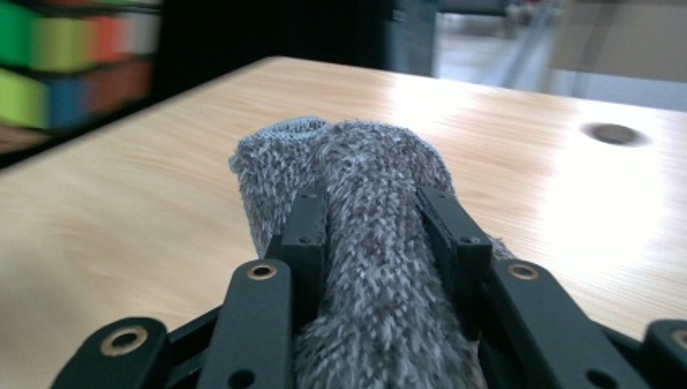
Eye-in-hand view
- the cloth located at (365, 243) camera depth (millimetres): 79
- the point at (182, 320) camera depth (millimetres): 224
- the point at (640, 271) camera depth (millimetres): 225
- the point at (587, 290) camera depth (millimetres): 217
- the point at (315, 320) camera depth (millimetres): 74
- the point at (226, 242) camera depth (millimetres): 278
